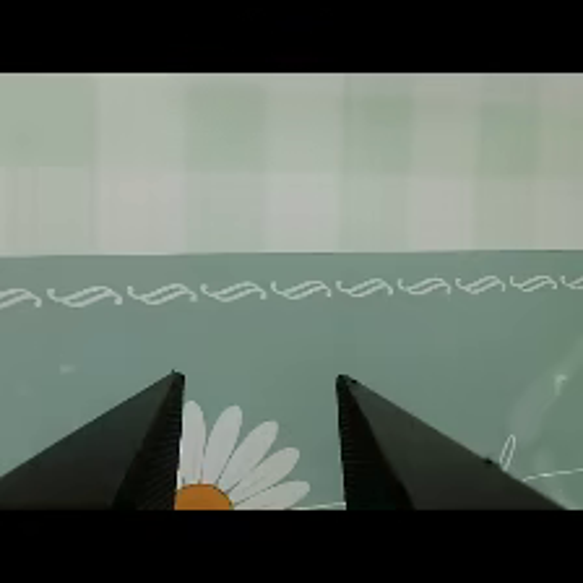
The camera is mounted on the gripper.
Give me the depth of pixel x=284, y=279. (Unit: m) 0.309 m
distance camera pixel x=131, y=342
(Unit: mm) 290 mm
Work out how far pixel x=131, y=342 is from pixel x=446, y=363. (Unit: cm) 16.8 cm
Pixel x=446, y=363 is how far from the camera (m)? 0.339 m
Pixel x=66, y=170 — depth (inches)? 10.9 in
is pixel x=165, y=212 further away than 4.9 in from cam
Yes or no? yes
